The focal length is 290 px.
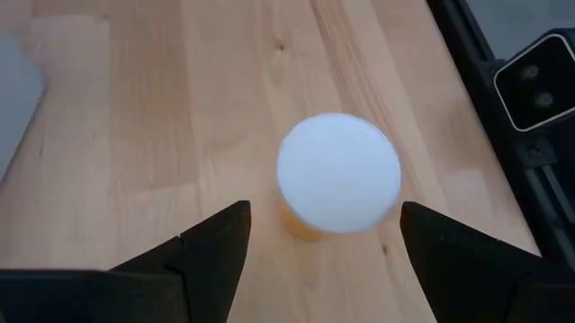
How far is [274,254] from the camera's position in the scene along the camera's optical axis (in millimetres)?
140

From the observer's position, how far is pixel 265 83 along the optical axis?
176 millimetres

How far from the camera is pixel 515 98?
0.508 ft

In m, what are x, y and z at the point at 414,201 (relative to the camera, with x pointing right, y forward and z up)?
(0.067, 0.153, -0.021)

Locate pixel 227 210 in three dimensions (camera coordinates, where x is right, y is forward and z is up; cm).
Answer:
(-2.0, 9.7, -1.6)

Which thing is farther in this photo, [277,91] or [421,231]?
[277,91]

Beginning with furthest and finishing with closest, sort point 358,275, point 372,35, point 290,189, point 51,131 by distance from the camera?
1. point 372,35
2. point 51,131
3. point 358,275
4. point 290,189

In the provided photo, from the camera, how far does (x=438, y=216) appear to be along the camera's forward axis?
87 mm

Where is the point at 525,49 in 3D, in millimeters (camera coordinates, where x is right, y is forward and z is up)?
(122, 147, 58)

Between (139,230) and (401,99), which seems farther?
(401,99)

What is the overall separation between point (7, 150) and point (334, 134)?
16.4 centimetres

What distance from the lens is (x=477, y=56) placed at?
0.596ft

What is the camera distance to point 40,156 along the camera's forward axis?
15.4 centimetres

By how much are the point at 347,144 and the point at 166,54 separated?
14.3 cm

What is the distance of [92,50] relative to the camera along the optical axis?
17.9 centimetres

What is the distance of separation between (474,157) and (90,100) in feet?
0.730

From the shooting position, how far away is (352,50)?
187 mm

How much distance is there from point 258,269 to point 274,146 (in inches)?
2.50

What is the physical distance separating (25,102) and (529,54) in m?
0.261

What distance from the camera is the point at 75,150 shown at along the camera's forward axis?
15.6cm

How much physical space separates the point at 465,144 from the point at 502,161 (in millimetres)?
24

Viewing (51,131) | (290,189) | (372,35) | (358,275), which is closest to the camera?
(290,189)

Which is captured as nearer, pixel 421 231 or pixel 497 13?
pixel 421 231
